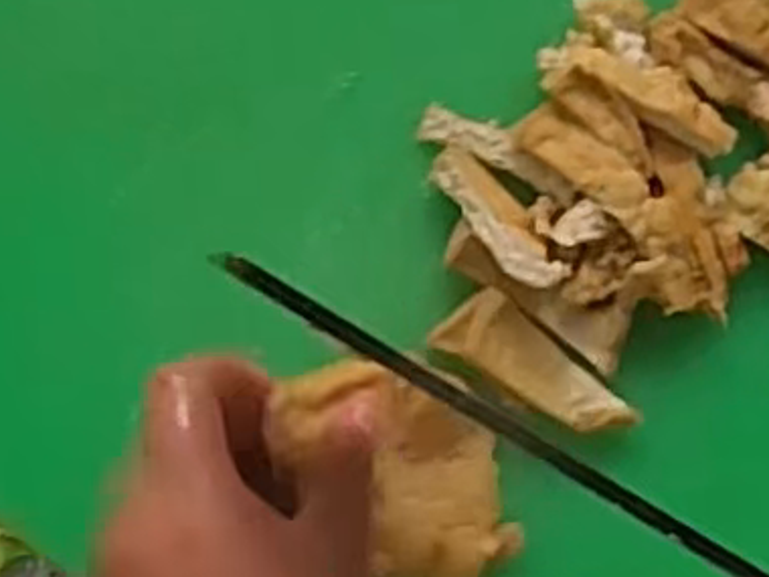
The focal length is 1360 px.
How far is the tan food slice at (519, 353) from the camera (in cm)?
42.3
